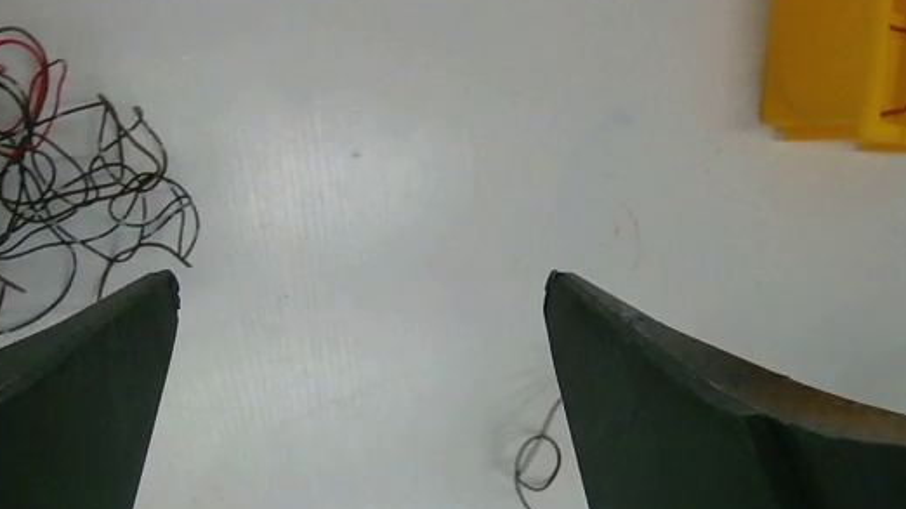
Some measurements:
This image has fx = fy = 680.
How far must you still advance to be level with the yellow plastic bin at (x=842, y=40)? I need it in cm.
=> About 26.7 cm
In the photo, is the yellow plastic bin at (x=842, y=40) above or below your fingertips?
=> Above
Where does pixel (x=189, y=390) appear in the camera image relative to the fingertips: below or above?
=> Below
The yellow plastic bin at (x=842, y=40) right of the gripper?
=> Yes
